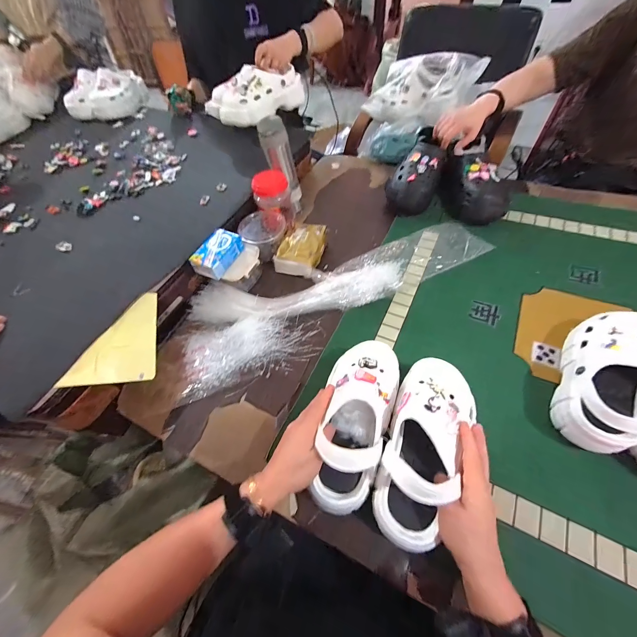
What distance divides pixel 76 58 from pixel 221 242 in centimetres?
120.7

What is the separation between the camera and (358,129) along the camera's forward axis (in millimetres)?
1222

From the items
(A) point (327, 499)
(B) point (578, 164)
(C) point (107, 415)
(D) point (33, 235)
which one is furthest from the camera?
(B) point (578, 164)

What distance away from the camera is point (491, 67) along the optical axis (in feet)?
3.44

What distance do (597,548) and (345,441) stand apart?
347mm

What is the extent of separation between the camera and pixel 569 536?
1.264 feet

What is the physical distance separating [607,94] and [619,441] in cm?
94.0

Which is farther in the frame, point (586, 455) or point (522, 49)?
point (522, 49)

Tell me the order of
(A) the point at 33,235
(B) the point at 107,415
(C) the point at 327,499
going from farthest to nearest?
(A) the point at 33,235
(B) the point at 107,415
(C) the point at 327,499

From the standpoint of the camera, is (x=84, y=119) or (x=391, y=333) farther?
(x=84, y=119)

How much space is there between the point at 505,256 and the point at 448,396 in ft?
1.41

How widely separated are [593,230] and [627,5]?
569 millimetres

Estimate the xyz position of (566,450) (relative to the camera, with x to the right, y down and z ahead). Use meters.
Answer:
(0.379, 0.202, 0.444)

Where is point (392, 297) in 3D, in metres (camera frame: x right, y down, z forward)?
(0.159, -0.045, 0.624)

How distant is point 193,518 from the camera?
33.8 cm

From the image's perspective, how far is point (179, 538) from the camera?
0.32 meters

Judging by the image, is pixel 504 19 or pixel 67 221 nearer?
pixel 67 221

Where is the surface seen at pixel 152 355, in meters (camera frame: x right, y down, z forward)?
(-0.312, 0.070, 0.547)

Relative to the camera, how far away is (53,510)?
0.57 m

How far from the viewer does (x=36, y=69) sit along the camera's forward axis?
108.4 cm

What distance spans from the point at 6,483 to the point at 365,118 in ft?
6.54

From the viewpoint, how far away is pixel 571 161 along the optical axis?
2.863ft

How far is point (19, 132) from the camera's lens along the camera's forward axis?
40.28 inches
